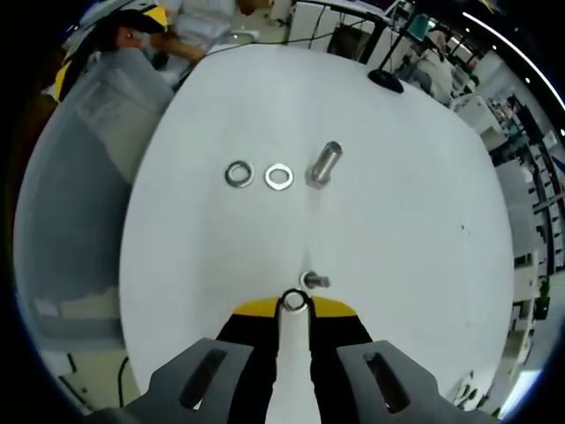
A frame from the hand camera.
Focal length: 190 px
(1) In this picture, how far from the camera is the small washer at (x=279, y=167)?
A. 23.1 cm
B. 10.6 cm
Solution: A. 23.1 cm
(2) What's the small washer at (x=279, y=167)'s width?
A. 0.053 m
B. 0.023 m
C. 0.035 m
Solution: C. 0.035 m
